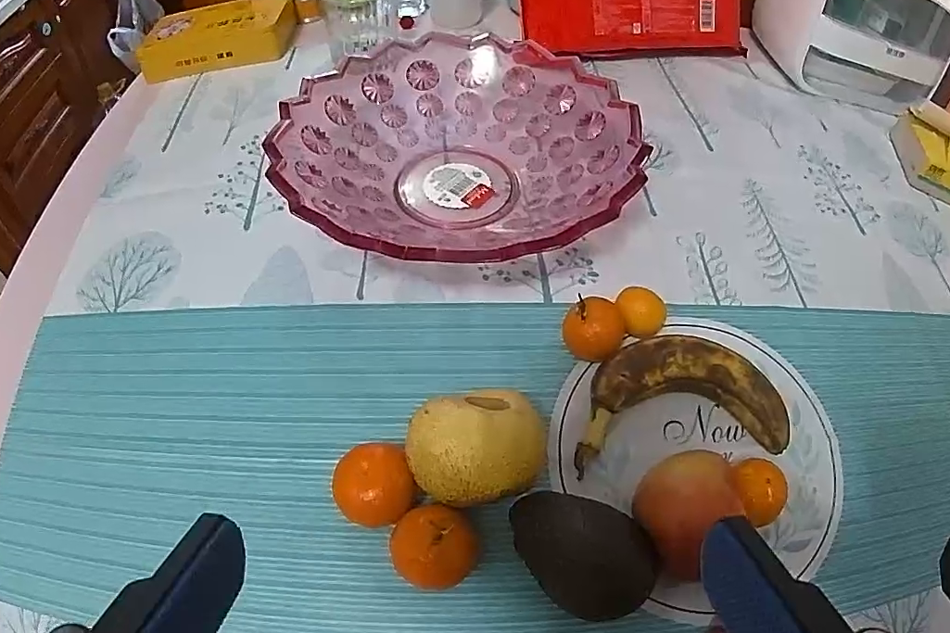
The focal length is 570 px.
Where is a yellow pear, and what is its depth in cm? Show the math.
Position in the image: (477, 447)
Opposite edges: (407, 459), (545, 435)
Span in the image = √((545 − 407)² + (459 − 435)²) = 140 px
True span ≈ 6.9 cm
Depth = focal length × true span / span in the image = 570 × 6.9 / 140 = 28.1 cm
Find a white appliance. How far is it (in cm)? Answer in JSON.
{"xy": [853, 37], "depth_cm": 45.6}
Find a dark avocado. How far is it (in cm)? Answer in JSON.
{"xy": [596, 564], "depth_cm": 24.9}
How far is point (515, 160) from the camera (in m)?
0.452
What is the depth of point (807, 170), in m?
0.475
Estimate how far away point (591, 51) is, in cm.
53.0
